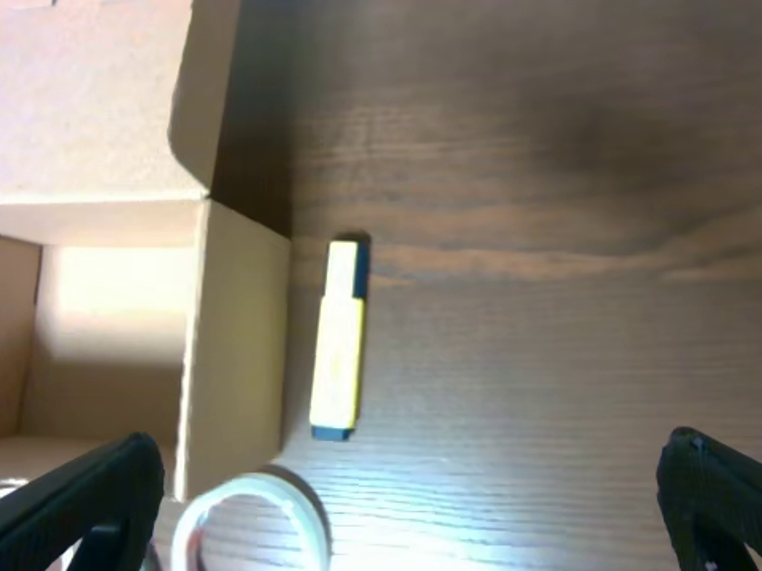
> When the box at (94,284) is dragged toward the photo's centre, which side of it leads, left or right?
right
> Is the box at (94,284) closest to the left or right edge of the photo?
left
